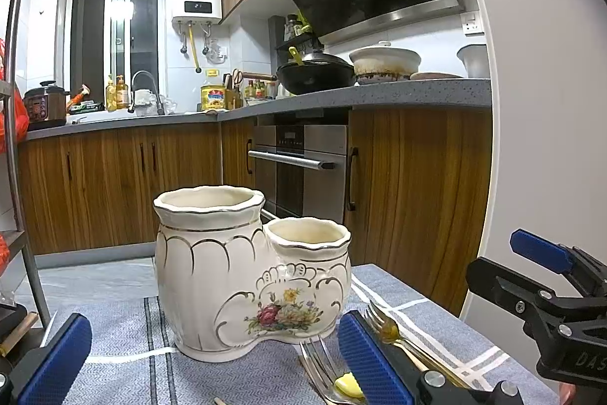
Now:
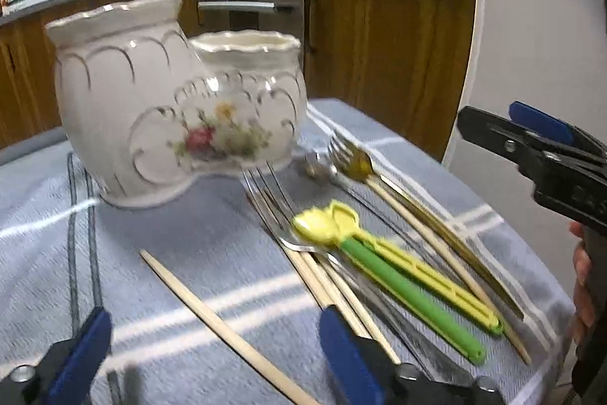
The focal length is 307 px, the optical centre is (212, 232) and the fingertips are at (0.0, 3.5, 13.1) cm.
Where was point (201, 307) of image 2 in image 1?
out of view
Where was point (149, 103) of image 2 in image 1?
[237, 288]
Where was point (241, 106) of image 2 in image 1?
[303, 291]
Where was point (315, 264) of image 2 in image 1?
out of view
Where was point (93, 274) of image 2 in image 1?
out of view
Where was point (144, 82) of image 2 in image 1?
[235, 272]
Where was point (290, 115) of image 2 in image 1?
[338, 297]
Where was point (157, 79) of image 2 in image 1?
[245, 270]
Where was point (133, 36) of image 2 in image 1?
[231, 233]
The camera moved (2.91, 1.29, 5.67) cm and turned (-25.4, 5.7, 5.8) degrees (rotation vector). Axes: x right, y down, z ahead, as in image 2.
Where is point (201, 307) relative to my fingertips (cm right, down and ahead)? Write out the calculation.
Match in image 1: out of view, so can't triangulate
Depth by eye ≈ 14.6 cm
Right of the camera ≈ -0.6 cm
Down from the camera ≈ 3.7 cm
From the fingertips = (right, down, depth) − fingertips = (-0.6, 3.7, 14.6) − (0.0, 3.5, 13.1) = (-0.6, 0.2, 1.5) cm
Between the fingers? maybe
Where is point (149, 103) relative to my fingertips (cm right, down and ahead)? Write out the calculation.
Match in image 1: (237, 288)
Lens distortion: too large to triangulate
Depth by eye ≈ 15.2 cm
Right of the camera ≈ -3.4 cm
Down from the camera ≈ -7.0 cm
From the fingertips = (right, down, depth) − fingertips = (-3.4, -7.0, 15.2) − (0.0, 3.5, 13.1) = (-3.4, -10.5, 2.1) cm
Between the fingers? no
